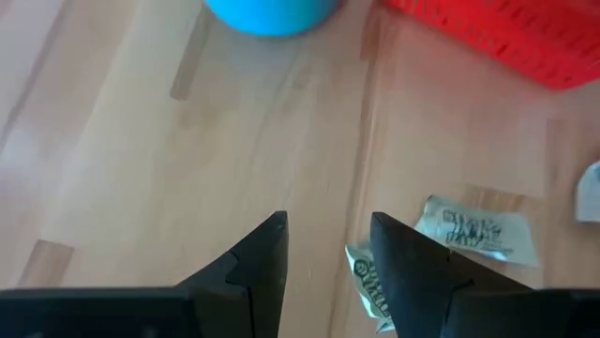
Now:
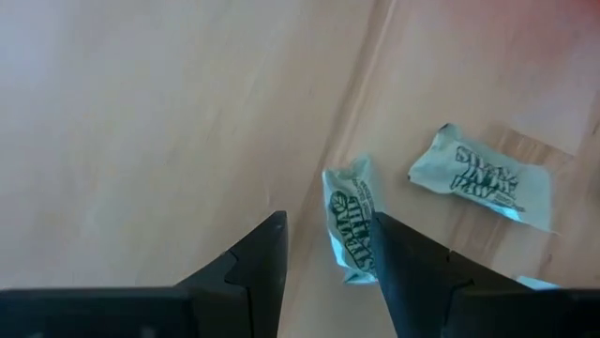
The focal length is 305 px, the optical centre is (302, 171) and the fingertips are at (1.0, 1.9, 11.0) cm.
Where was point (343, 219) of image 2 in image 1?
[367, 280]
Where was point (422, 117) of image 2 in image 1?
[412, 192]
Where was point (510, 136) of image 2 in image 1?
[486, 194]
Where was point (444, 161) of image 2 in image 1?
[436, 223]
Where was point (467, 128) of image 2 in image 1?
[449, 194]
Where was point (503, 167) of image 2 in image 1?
[485, 219]
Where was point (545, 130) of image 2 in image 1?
[513, 184]
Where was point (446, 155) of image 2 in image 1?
[436, 218]
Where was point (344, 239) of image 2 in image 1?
[371, 296]
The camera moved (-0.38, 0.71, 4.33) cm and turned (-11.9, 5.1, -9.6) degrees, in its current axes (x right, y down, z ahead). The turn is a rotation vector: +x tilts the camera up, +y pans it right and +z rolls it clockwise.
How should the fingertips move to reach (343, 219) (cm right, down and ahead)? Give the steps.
Match in image 1: (367, 280)
Lens distortion: small
Without the rotation = (367, 280) rotated by (11.9, -5.1, 9.6) degrees = (324, 218)
Shift in x = 324 - 343 = -19 px
Pixels from centre = 324 - 302 = 22 px
Depth = (focal length × move right - pixels from centre × move ahead) / shift = (305 × (-0.38) - 22 × 4.33) / (-19) = (-115.9 - 95.26) / (-19) = -211.16 / (-19) = 11.1 cm
Right of the camera = (x - centre x) × depth / focal length = (343 - 302) × 11.1 / 305 = 1.5 cm
Down from the camera = (y - centre y) × depth / focal length = (219 - 171) × 11.1 / 305 = 1.7 cm
Offset = (right, down, depth) - fingertips = (1.5, 1.7, 11.1) - (1.0, 1.9, 11.0) = (0.5, -0.2, 0.1) cm
If I closed now, would that point be between the fingertips? yes
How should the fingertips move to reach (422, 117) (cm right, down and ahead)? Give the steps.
Match in image 1: (412, 192)
Lens distortion: small
Without the rotation = (412, 192) rotated by (11.9, -5.1, 9.6) degrees = (383, 144)
Shift in x = 383 - 422 = -39 px
Pixels from centre = 383 - 302 = 81 px
Depth = (focal length × move right - pixels from centre × move ahead) / shift = (305 × (-0.38) - 81 × 4.33) / (-39) = (-115.9 - 350.73) / (-39) = -466.63 / (-39) = 12.0 cm
Right of the camera = (x - centre x) × depth / focal length = (422 - 302) × 12.0 / 305 = 4.7 cm
Down from the camera = (y - centre y) × depth / focal length = (117 - 171) × 12.0 / 305 = -2.1 cm
Offset = (right, down, depth) - fingertips = (4.7, -2.1, 12.0) - (1.0, 1.9, 11.0) = (3.7, -4.0, 1.0) cm
If I closed now, would that point be between the fingertips? no
